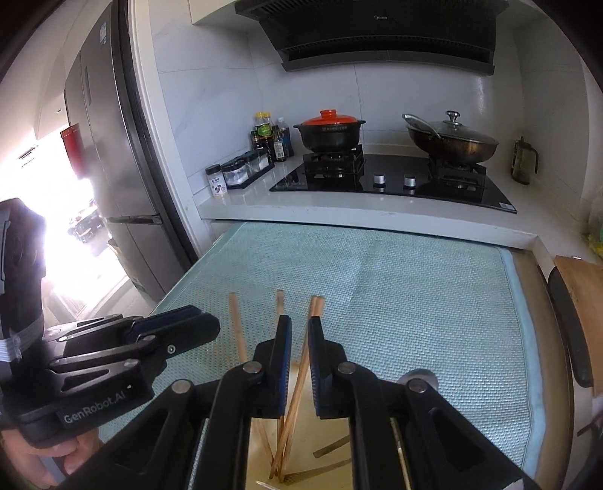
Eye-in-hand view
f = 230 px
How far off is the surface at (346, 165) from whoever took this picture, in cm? 70.5 centimeters.
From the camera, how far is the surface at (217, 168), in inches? 27.4 inches.
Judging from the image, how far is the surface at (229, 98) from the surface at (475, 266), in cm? 101.5 centimeters.
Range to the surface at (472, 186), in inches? 20.7 inches.
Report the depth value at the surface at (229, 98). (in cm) 75.2 centimeters.
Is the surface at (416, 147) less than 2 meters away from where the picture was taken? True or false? True.
